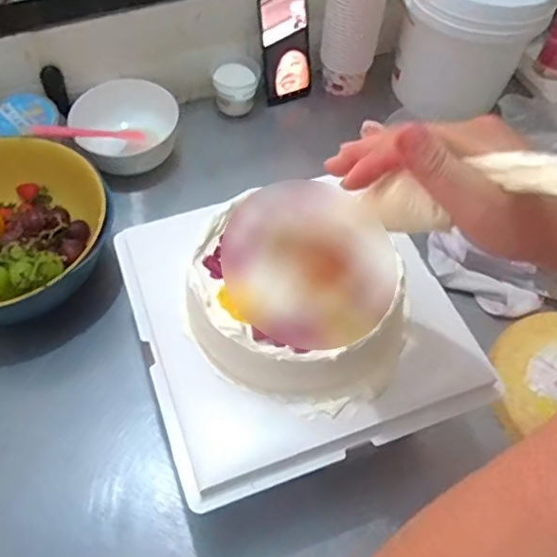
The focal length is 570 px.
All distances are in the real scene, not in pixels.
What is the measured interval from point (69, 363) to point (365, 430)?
0.391m

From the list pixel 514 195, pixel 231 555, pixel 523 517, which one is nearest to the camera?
pixel 523 517

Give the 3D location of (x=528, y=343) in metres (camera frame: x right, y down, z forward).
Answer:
(0.289, 0.075, 0.673)

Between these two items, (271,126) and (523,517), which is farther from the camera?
(271,126)

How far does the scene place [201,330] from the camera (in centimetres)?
48.5

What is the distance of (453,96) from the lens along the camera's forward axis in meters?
0.973

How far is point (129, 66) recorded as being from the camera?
81.7 centimetres

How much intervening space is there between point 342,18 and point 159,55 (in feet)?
0.906

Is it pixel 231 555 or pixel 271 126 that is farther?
pixel 271 126

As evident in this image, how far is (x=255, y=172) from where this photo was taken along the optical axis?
35.53 inches

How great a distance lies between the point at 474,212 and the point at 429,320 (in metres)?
0.239

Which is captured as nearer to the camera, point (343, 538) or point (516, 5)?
point (343, 538)

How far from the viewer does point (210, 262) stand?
0.496 metres

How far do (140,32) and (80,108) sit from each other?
0.140 m

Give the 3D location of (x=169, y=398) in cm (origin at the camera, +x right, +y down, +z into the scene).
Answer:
(-9.3, 10.2, 48.5)

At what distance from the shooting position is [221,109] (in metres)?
0.883

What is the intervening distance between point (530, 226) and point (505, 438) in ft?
1.307

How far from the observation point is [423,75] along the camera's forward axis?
963 millimetres

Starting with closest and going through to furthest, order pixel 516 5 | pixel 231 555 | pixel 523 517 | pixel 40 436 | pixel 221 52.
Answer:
pixel 523 517 → pixel 231 555 → pixel 40 436 → pixel 516 5 → pixel 221 52

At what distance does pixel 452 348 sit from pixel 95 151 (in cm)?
51.7

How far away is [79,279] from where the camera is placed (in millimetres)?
683

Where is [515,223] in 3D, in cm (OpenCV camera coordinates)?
(12.2, -2.9, 29.7)

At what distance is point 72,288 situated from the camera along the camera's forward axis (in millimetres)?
683
